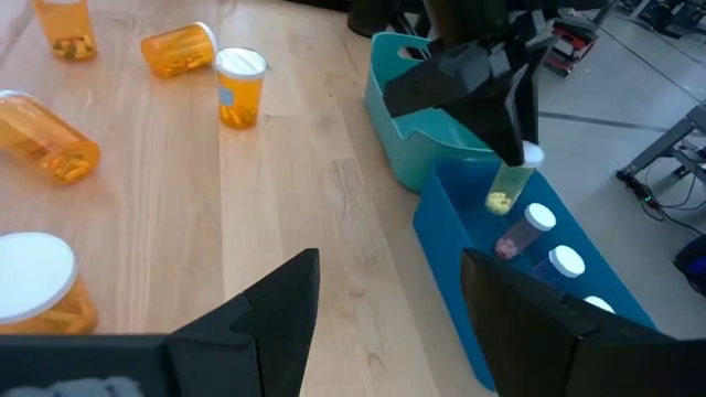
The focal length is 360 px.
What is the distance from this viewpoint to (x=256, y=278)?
0.873 ft

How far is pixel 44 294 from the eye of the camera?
0.162 metres

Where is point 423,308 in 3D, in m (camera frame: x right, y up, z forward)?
(0.056, -0.088, 0.290)

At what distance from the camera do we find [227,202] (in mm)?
303

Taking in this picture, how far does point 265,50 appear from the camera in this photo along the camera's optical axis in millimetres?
475

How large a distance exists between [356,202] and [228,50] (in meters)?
0.186

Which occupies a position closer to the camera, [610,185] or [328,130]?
[328,130]

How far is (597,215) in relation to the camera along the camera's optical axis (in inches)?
76.63

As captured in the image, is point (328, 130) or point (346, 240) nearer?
point (346, 240)

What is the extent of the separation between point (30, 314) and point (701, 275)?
8.189 ft

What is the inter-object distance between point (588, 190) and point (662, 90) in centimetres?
268.2

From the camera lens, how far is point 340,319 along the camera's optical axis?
264 millimetres

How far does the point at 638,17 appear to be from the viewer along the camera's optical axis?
455.6 centimetres

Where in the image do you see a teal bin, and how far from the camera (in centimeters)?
(425, 139), 31.2 centimeters

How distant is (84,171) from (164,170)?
0.057 metres

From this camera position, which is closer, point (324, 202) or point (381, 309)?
point (381, 309)

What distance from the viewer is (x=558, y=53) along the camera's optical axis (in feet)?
10.647

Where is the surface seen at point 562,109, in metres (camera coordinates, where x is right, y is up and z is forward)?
(1.611, 0.705, 2.733)
